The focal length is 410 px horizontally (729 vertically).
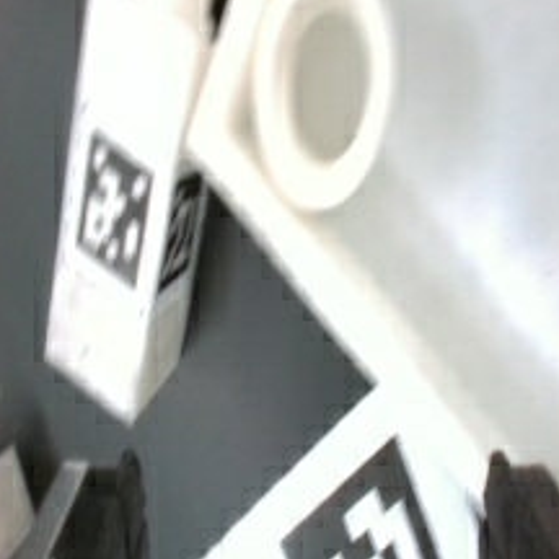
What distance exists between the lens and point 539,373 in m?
0.12

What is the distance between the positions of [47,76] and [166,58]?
6.8cm

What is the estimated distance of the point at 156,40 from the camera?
10.6cm

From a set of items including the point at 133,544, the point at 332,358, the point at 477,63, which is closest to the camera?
the point at 133,544

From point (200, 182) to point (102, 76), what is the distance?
0.105 feet

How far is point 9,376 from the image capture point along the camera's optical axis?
0.17 m

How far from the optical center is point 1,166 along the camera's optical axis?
157 millimetres

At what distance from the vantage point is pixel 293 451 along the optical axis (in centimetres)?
14.4

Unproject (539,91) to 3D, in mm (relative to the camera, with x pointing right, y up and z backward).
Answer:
(71, 29, -110)

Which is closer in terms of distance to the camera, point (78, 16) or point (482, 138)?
point (482, 138)

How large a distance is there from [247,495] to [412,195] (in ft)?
0.27

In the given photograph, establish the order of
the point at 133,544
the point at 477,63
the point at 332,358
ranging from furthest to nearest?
the point at 332,358
the point at 477,63
the point at 133,544

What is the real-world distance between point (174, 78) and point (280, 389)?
6.8 cm

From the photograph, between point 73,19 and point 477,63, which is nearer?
point 477,63

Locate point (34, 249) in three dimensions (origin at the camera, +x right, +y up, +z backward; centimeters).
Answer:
(-9.3, 0.6, -15.8)

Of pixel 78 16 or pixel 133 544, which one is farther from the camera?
pixel 78 16

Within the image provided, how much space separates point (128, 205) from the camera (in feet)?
0.37

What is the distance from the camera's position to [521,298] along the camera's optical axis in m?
0.12

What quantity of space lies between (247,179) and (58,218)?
0.09 meters

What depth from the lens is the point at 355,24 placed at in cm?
11.7

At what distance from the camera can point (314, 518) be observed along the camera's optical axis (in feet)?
0.48

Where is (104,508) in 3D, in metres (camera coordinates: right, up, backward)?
(-0.031, -0.023, -0.073)

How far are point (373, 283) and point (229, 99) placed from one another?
0.180 feet
